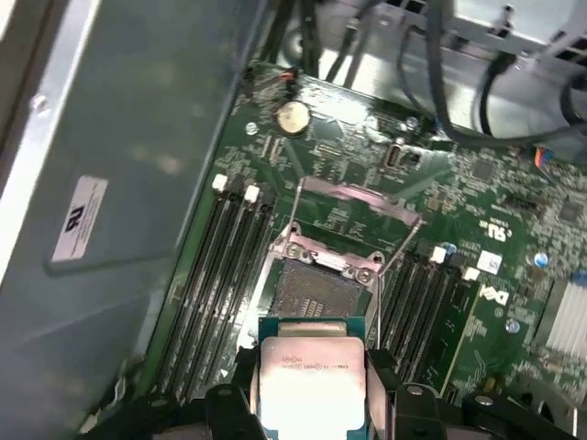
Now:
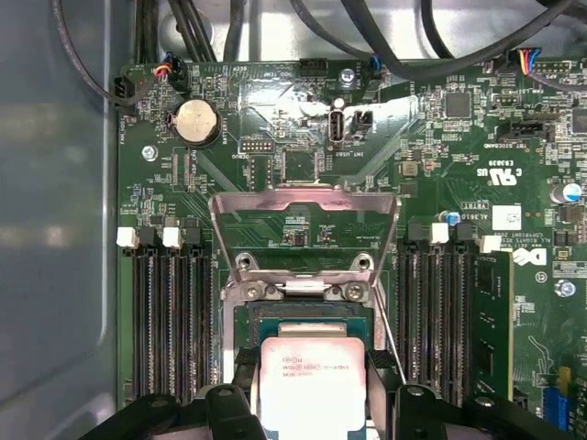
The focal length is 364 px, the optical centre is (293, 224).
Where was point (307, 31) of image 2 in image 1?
[393, 79]
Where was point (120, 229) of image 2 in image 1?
[218, 175]
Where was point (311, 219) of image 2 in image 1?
[350, 215]
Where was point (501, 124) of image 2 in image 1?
[509, 195]
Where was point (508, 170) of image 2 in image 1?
[502, 229]
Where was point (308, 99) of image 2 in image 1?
[379, 129]
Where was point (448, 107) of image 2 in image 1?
[476, 170]
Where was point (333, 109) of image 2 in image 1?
[394, 143]
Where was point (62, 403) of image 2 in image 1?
[145, 280]
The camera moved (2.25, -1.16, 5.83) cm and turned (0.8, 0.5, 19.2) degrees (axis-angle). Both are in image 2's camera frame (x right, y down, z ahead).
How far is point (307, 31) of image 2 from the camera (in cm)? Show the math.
In image 1: (393, 79)
Lens distortion: small
With the camera's turn undone = (393, 79) rotated by (-0.8, -0.5, -19.2) degrees = (337, 61)
Shift in x = 337 − 307 = 30 px
Pixels from centre = 337 − 293 = 44 px
Depth = (focal length × move right − pixels from centre × move ahead) / shift = (364 × 2.25 − 44 × 5.83) / 30 = (819 − 256.52) / 30 = 562.48 / 30 = 18.7 cm
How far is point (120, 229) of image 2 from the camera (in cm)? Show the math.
In image 1: (218, 175)
Lens distortion: small
With the camera's turn undone = (218, 175) rotated by (-0.8, -0.5, -19.2) degrees = (204, 208)
Shift in x = 204 − 120 = 84 px
Pixels from centre = 204 − 293 = -89 px
Depth = (focal length × move right − pixels from centre × move ahead) / shift = (364 × 2.25 − (-89) × 5.83) / 84 = (819 − (-518.87)) / 84 = 1337.87 / 84 = 15.9 cm
